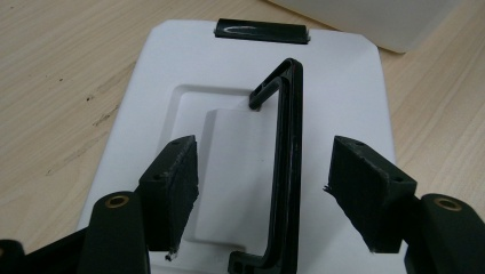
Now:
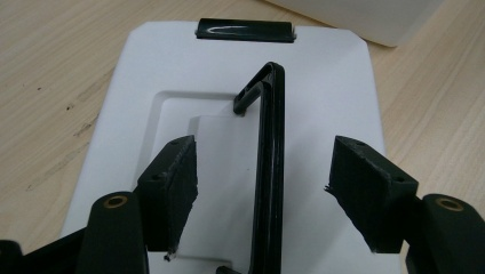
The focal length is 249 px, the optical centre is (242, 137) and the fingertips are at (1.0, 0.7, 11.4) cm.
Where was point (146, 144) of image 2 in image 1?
[165, 136]
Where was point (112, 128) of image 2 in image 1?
[133, 118]
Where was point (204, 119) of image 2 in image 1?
[221, 112]
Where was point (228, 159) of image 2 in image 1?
[243, 151]
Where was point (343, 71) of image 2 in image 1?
[355, 72]
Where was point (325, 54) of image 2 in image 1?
[337, 56]
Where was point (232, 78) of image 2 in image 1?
[248, 75]
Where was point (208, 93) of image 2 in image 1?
[225, 88]
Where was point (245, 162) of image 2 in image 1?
[260, 154]
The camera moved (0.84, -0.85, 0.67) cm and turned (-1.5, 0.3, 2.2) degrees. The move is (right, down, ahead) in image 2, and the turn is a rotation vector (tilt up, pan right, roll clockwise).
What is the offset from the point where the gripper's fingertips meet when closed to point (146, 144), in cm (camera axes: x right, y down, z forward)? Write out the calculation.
Match in image 1: (165, 136)
Lens distortion: small
With the camera's turn undone = (165, 136) rotated by (1.5, -0.3, -2.2) degrees = (163, 132)
Disparity in x = 163 - 146 = 17 px
Pixels from centre = 163 - 242 = -79 px
Depth = (focal length * move right - pixels from centre * move ahead) / disparity = (249 * 0.84 - (-79) * 0.67) / 17 = (209.16 - (-52.93)) / 17 = 262.09 / 17 = 15.4 cm
Right of the camera = (x - centre x) * depth / focal length = (146 - 242) * 15.4 / 249 = -5.9 cm
Down from the camera = (y - centre y) * depth / focal length = (144 - 137) * 15.4 / 249 = 0.4 cm
From the fingertips = (right, down, depth) - fingertips = (-5.9, 0.4, 15.4) - (1.0, 0.7, 11.4) = (-6.9, -0.3, 4.0) cm
Between the fingers? no
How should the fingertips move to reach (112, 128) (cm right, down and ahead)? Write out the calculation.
Match in image 1: (133, 118)
Lens distortion: small
With the camera's turn undone = (133, 118) rotated by (1.5, -0.3, -2.2) degrees = (130, 116)
Disparity in x = 130 - 112 = 18 px
Pixels from centre = 130 - 242 = -112 px
Depth = (focal length * move right - pixels from centre * move ahead) / disparity = (249 * 0.84 - (-112) * 0.67) / 18 = (209.16 - (-75.04)) / 18 = 284.2 / 18 = 15.8 cm
Right of the camera = (x - centre x) * depth / focal length = (112 - 242) * 15.8 / 249 = -8.2 cm
Down from the camera = (y - centre y) * depth / focal length = (128 - 137) * 15.8 / 249 = -0.6 cm
From the fingertips = (right, down, depth) - fingertips = (-8.2, -0.6, 15.8) - (1.0, 0.7, 11.4) = (-9.2, -1.3, 4.4) cm
Between the fingers? no
